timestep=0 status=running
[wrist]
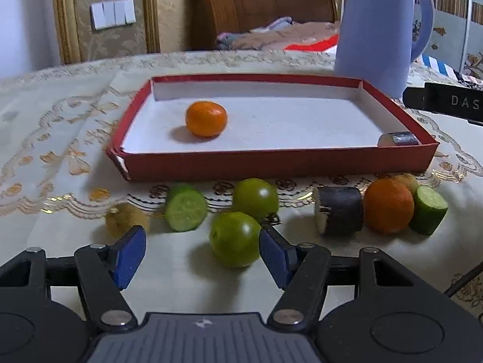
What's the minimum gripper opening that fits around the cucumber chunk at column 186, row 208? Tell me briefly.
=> 1.2 inches or so.
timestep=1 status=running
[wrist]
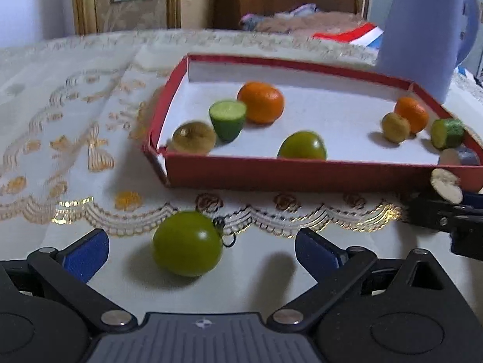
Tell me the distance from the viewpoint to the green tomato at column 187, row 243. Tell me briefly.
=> It's 5.2 inches away.
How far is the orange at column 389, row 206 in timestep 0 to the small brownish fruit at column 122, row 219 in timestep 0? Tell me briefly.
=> Straight line: 7.3 inches.
